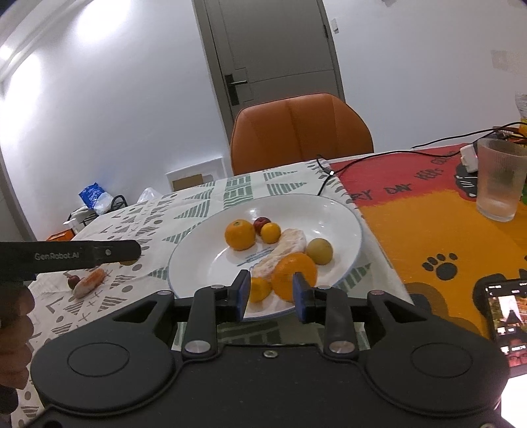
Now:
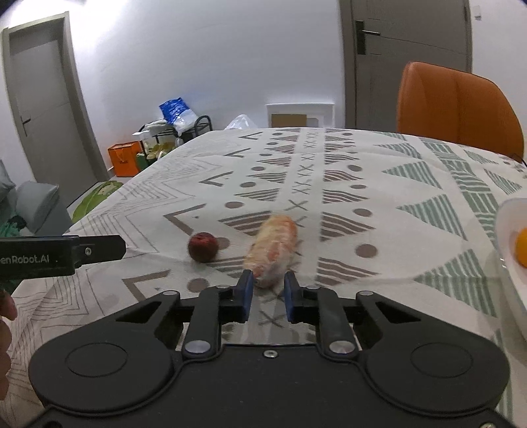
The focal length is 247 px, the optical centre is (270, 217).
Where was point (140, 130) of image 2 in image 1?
[68, 219]
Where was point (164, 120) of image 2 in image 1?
[85, 207]
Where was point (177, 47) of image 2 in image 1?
[84, 136]
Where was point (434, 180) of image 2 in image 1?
[208, 213]
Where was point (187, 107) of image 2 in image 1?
[102, 190]
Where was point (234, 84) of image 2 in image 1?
[136, 161]
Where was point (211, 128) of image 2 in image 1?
[126, 205]
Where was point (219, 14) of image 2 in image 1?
[113, 99]
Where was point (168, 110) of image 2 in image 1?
[87, 197]
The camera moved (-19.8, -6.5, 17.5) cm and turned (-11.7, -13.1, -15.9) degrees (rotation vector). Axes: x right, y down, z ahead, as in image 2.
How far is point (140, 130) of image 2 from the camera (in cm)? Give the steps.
In image 1: (68, 219)
Lens distortion: too large to triangulate
Estimated depth ~ 174.7 cm
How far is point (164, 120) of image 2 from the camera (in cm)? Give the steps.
In image 1: (85, 207)
Lens distortion: too large to triangulate
Estimated depth ~ 167.0 cm
